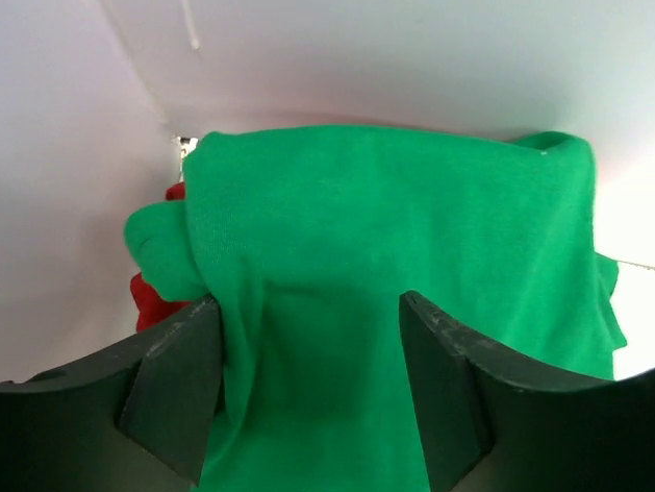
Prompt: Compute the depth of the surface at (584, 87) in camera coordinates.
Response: 182 mm

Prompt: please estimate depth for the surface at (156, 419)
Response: 87 mm

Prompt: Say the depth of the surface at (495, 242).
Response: 181 mm

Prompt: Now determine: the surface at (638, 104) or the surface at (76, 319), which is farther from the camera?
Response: the surface at (76, 319)

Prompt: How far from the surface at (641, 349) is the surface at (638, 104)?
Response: 196 mm

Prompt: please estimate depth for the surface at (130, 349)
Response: 90 mm

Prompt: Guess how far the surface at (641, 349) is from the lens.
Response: 292 mm

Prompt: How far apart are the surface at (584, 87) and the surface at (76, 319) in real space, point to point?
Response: 279 mm

